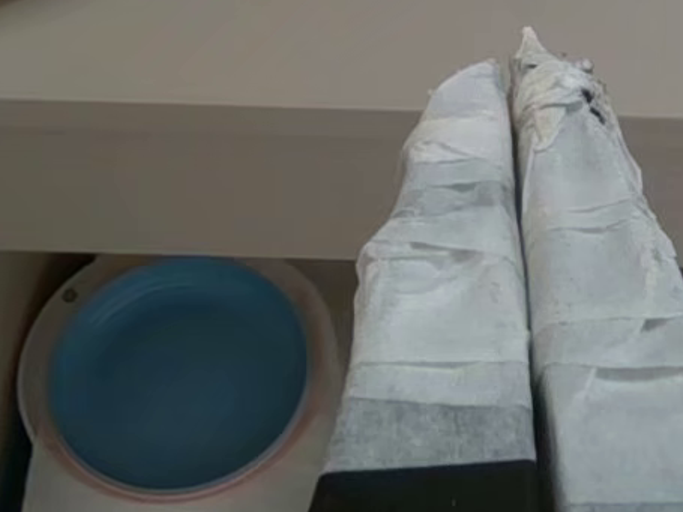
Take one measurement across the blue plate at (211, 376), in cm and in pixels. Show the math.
Actual size ≈ 18.7 cm
Edge pixels: (48, 376), (306, 376)
Size in the image = 306 - 48 = 258 px
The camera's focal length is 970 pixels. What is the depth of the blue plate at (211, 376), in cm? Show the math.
Depth = focal length × actual size / size in the image = 970 × 18.7 / 258 = 70.3 cm
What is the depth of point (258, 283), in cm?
76.7
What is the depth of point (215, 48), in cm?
36.7
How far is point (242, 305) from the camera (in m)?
0.768
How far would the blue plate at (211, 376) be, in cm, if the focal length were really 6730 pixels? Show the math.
Depth = focal length × actual size / size in the image = 6730 × 18.7 / 258 = 487.8 cm
